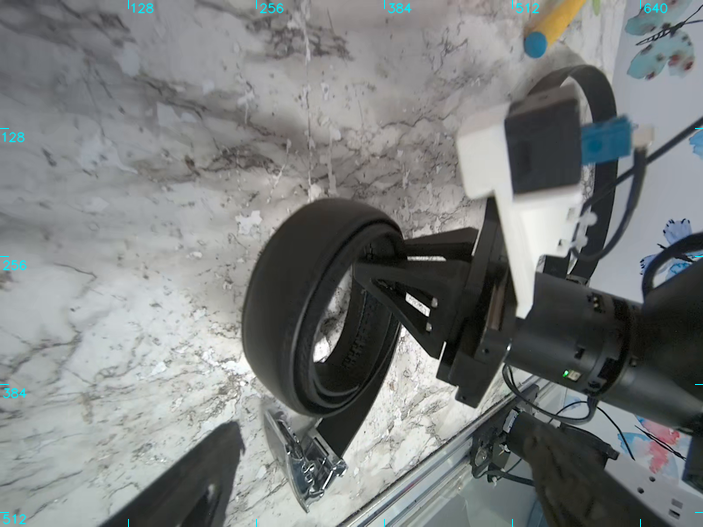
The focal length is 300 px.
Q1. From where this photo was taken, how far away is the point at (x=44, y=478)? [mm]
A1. 158

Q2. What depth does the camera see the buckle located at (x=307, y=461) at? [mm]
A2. 217

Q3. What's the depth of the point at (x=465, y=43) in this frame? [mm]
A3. 276

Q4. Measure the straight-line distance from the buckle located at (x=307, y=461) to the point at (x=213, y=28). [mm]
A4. 260

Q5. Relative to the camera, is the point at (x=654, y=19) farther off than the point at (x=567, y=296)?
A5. yep

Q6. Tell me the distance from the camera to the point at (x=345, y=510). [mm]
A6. 287

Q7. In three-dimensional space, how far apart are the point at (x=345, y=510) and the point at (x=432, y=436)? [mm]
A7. 130

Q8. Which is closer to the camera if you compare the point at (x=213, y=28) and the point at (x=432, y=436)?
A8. point at (x=213, y=28)

